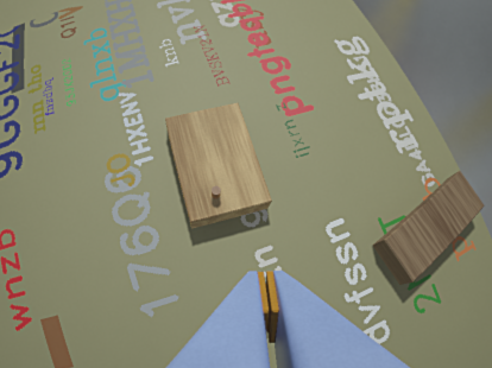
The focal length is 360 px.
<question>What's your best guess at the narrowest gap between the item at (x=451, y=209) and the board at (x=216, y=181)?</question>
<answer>2.6in</answer>
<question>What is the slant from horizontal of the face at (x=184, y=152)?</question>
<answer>0°</answer>
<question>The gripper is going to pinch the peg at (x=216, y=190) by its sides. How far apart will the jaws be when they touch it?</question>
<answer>0.2in</answer>
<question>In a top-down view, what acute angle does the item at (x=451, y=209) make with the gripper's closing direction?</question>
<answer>32°</answer>
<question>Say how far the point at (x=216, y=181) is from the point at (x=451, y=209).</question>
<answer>5.8in</answer>
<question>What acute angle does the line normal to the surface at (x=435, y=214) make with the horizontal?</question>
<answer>90°</answer>
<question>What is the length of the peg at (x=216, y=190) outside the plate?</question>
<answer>0.3in</answer>
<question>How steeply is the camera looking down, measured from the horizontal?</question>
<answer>69°</answer>
